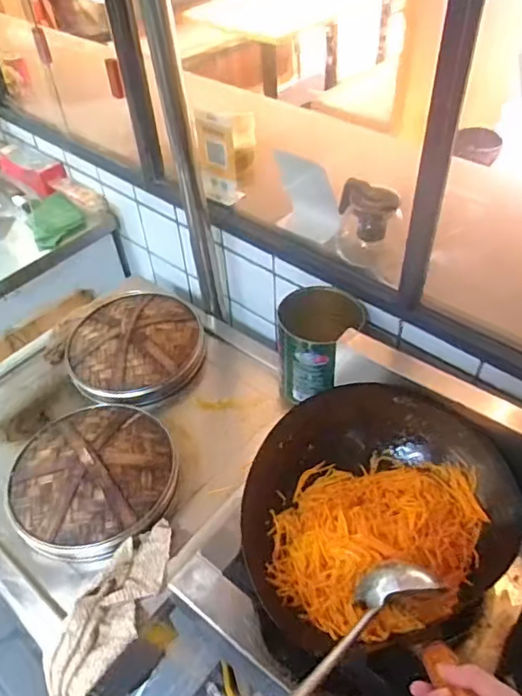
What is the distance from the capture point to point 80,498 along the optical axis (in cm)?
87.0

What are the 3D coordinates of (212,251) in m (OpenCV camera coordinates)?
(-0.099, -0.198, 1.125)

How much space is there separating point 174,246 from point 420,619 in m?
0.95

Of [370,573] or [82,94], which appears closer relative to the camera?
[370,573]

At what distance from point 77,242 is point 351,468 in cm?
90.4

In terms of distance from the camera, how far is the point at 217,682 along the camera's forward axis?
1.23 m

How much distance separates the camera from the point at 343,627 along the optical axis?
665mm

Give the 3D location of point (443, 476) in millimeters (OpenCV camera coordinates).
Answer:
(264, 186, 792)

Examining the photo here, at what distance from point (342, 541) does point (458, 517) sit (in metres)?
0.18

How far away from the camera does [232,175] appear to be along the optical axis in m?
1.12

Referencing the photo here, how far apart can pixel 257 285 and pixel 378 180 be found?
58.1 cm

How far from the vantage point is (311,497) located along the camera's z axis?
2.606 feet

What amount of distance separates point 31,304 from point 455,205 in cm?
107.0

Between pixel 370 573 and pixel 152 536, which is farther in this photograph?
pixel 152 536

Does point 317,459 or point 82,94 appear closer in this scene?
point 317,459

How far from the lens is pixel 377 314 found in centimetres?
97.1

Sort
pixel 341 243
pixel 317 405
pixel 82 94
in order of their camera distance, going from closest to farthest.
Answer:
1. pixel 317 405
2. pixel 341 243
3. pixel 82 94

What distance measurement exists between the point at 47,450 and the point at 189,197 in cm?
52.5

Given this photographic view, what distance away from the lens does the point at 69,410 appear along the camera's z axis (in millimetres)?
1047

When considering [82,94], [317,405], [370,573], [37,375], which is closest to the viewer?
[370,573]

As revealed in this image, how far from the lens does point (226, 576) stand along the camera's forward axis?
30.17 inches

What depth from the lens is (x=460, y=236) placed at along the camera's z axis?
1.36 metres

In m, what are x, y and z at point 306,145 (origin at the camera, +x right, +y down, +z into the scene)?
(0.130, -0.583, 1.572)
